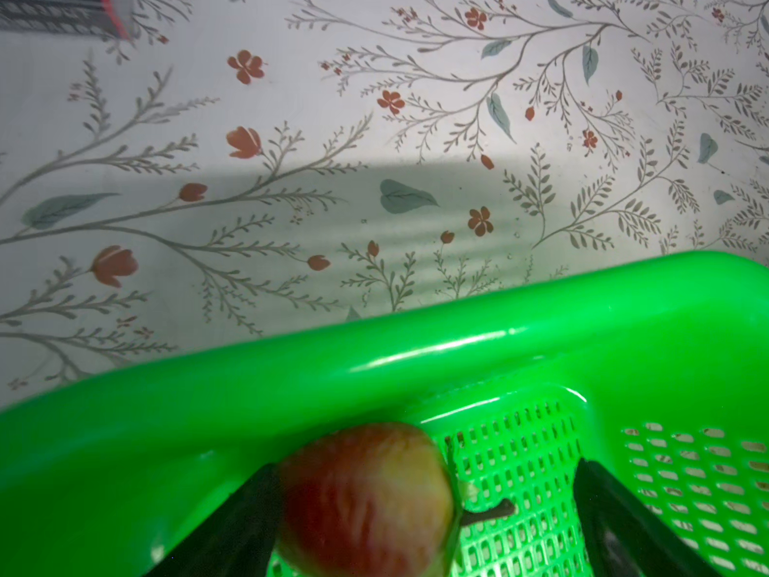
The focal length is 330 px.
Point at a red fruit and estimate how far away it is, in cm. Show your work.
Location: (368, 518)
Endpoints: (284, 504), (454, 504)
Apparent size = 454 − 284 = 170 px
Actual size ≈ 4.9 cm
Depth = focal length × actual size / apparent size = 330 × 4.9 / 170 = 9.5 cm
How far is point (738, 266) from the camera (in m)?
0.101
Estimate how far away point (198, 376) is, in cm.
5.7
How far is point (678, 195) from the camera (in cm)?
24.4
